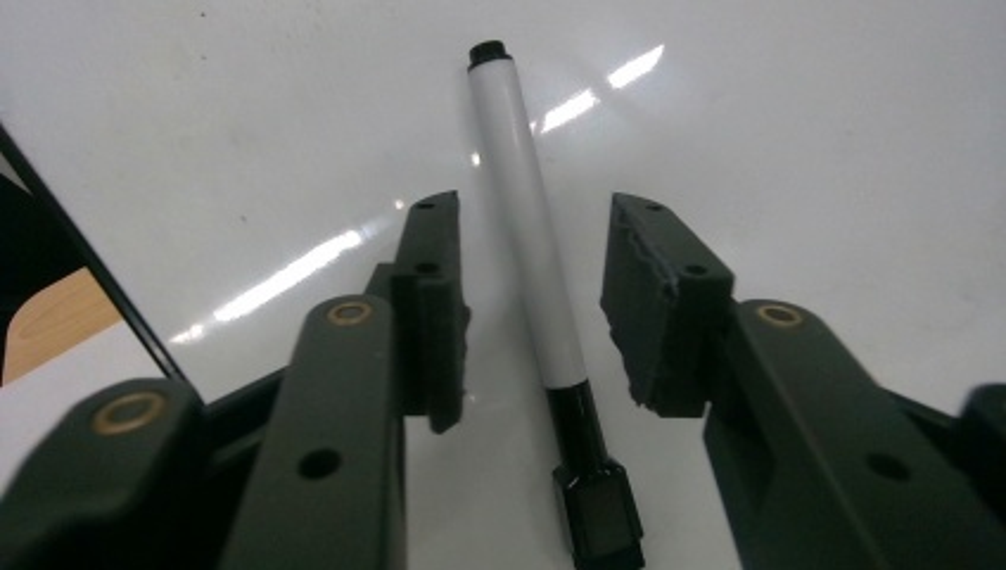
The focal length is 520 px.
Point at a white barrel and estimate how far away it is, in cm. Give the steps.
Location: (508, 153)
Edge pixels: (486, 63), (564, 386)
Apparent span = sqrt((564 - 486)^2 + (386 - 63)^2) = 332 px
True span: about 7.4 cm
Depth = focal length * true span / apparent span = 520 * 7.4 / 332 = 11.6 cm
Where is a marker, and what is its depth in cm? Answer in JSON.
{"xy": [591, 480], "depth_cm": 11.9}
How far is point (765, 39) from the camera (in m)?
0.129
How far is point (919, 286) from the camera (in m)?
0.138
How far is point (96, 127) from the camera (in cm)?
10.6
